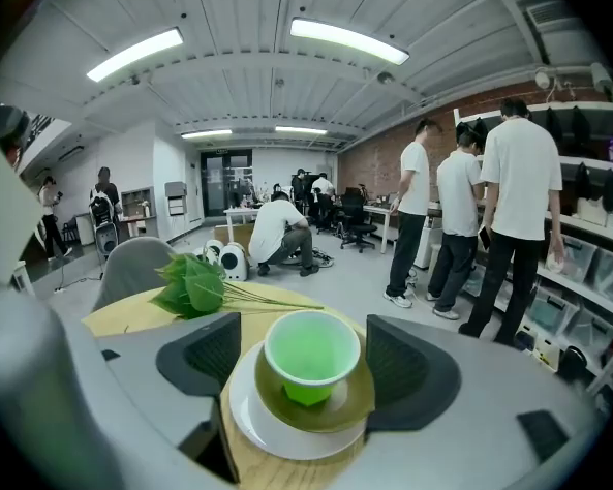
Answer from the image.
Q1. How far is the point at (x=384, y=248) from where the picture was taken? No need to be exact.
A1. Estimated at 99 inches.

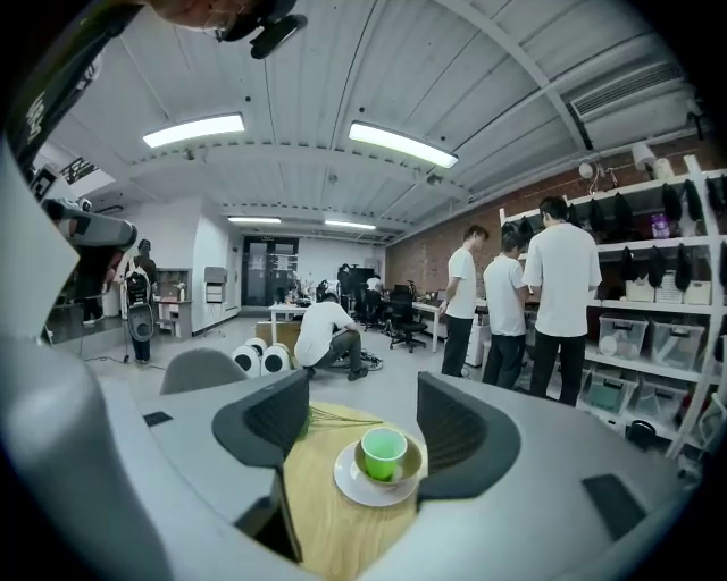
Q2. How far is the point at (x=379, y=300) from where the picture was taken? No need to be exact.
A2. Estimated at 153 inches.

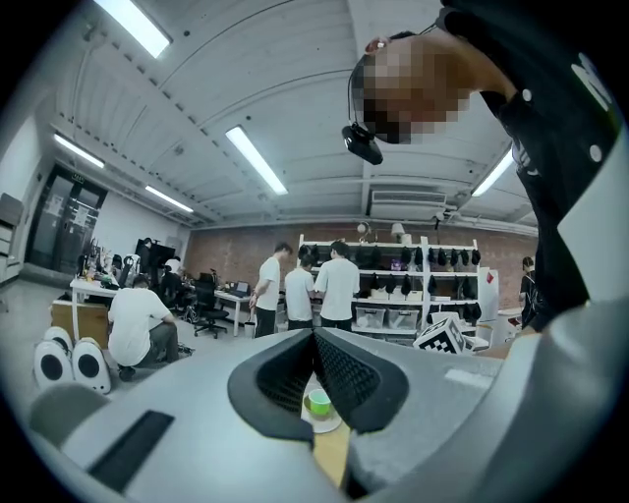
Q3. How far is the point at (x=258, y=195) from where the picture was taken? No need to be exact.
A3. Estimated at 88 inches.

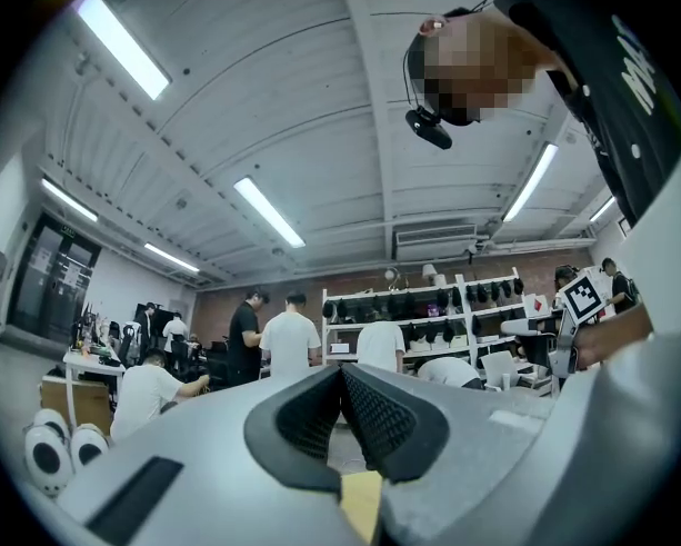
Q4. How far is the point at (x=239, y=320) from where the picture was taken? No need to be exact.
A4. Estimated at 58 inches.

